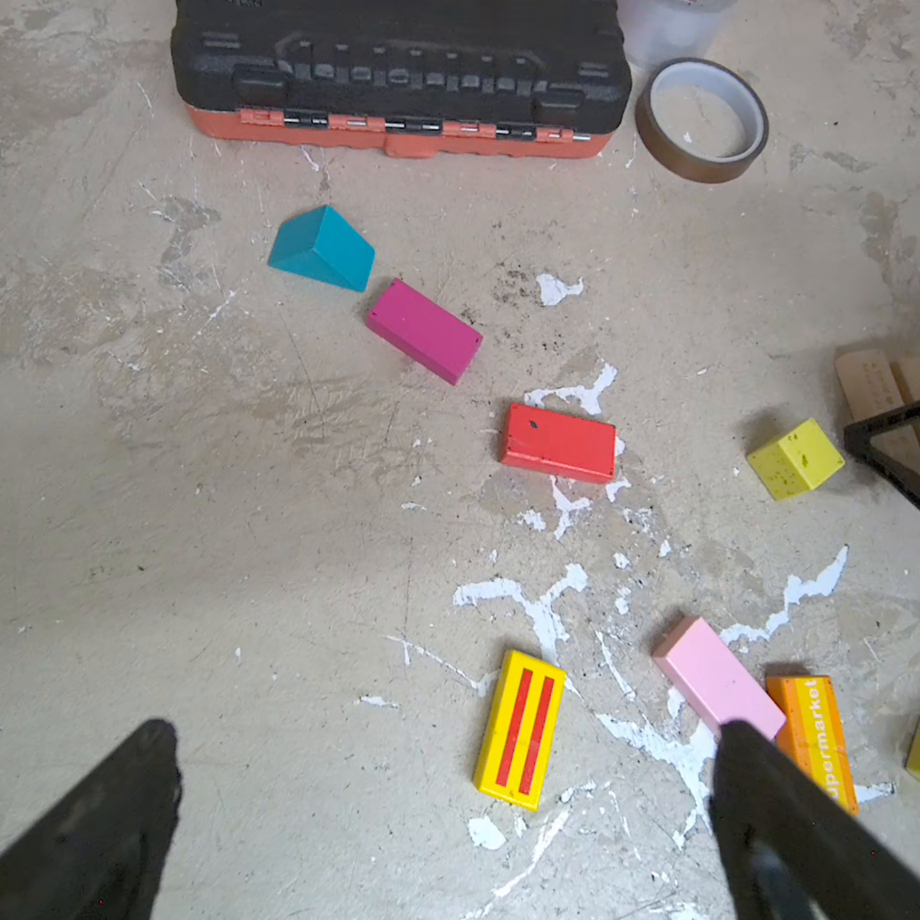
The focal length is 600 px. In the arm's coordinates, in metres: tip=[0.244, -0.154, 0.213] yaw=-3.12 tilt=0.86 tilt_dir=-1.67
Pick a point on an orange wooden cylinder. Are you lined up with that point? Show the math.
Orange wooden cylinder: at (820, 724)
Spot straight below the gripper: (378, 710)
Gap right in the image ≈ 0.216 m
Gap up in the image ≈ -0.008 m
Image right, in the arm's axes = (cos(yaw), sin(yaw)) = (cos(-3.12), sin(-3.12)) = (-1.000, -0.022)
Image up, in the arm's axes = (-sin(yaw), cos(yaw)) = (0.022, -1.000)
Move = gap right · image right + gap up · image up = 0.216 · (-1.000, -0.022) + (-0.008) · (0.022, -1.000) = (-0.216, 0.003) m
Goal = tip + move = (0.244, -0.154) + (-0.216, 0.003) = (0.028, -0.151) m
Distance to move = √((-0.216)² + 0.003²) = 0.216 m
Lined up (within 0.02 m)? 0.216 ≥ 0.02, so no
